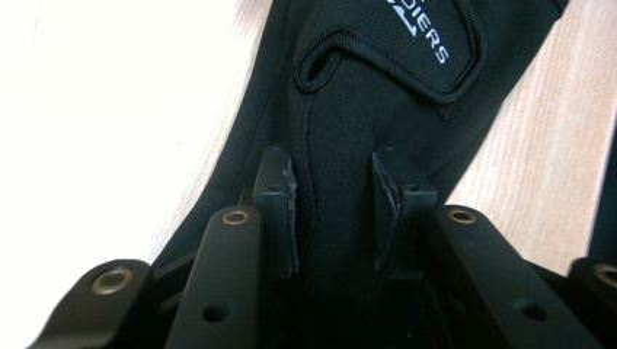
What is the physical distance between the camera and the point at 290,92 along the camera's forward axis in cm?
9.4

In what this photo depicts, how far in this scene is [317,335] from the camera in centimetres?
9.9

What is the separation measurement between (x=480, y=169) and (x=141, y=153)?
0.127m

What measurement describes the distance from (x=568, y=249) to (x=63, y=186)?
0.190 metres

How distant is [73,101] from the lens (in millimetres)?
114

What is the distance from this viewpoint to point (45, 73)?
11.4cm

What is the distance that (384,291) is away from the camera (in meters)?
0.098

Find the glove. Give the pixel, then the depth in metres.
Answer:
(377,87), 0.096 metres

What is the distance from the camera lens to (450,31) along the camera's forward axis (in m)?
0.100

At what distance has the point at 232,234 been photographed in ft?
0.227

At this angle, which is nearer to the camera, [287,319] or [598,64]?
[287,319]

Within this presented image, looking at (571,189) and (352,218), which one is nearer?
(352,218)

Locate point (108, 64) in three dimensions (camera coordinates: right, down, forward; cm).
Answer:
(-7.4, -4.1, 11.6)

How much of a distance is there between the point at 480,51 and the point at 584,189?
75mm

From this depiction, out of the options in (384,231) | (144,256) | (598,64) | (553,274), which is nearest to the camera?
(553,274)

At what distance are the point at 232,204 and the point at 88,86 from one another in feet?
0.233

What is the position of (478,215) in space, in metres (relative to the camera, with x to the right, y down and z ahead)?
(0.040, 0.010, 0.075)

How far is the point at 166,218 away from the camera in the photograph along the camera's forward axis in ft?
0.366
